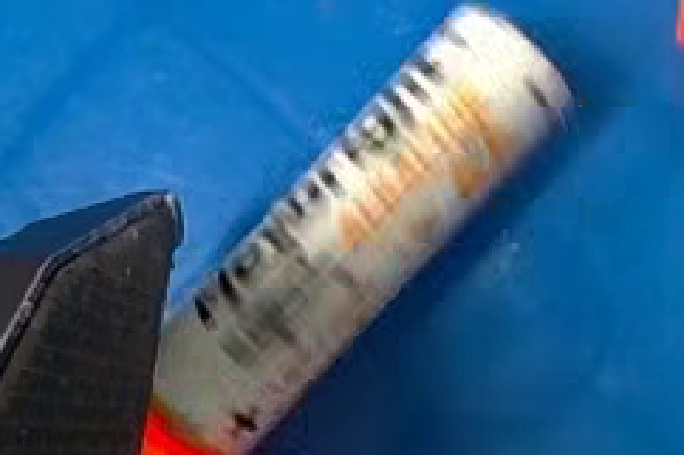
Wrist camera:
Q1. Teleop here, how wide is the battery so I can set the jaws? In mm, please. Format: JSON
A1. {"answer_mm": 15}

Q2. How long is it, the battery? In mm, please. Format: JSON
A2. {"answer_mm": 51}

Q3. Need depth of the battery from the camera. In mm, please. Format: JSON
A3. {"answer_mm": 108}

